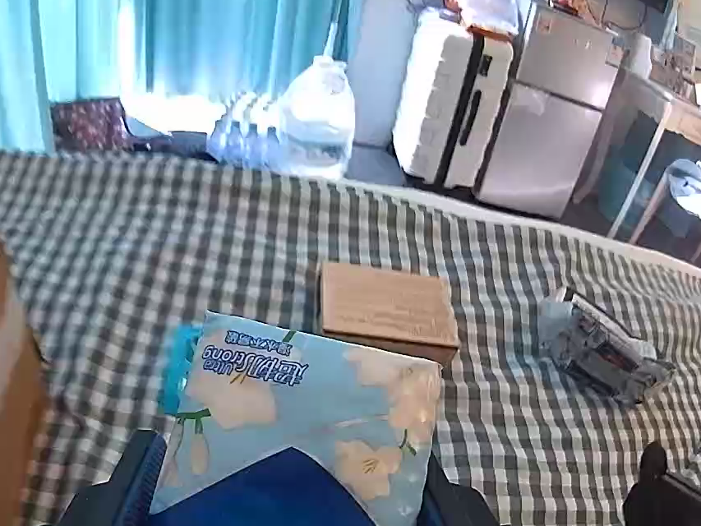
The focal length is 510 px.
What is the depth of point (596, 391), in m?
0.368
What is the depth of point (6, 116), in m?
1.098
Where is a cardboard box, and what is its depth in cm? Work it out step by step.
Pixel: (398, 311)
Edges: (320, 292), (455, 325)
Size in the image = √((455 - 320)² + (325 - 292)²) = 139 px
True size ≈ 10.6 cm
Distance = focal length · true size / size in the image = 510 · 10.6 / 139 = 38.9 cm
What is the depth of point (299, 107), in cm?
148.2
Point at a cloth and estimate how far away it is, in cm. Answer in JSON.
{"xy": [124, 249], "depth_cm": 40.6}
